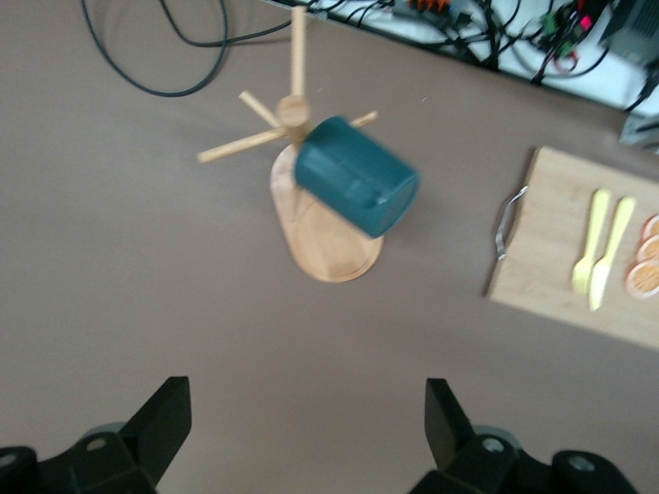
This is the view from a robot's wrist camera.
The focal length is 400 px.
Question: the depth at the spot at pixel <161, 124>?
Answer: approx. 582 mm

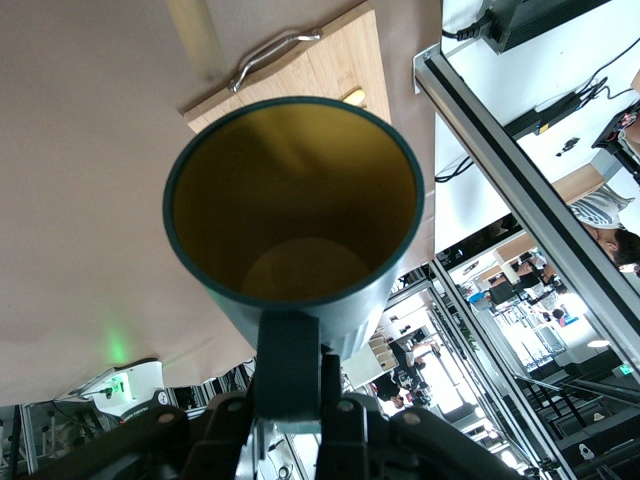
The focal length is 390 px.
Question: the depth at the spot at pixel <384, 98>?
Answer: approx. 553 mm

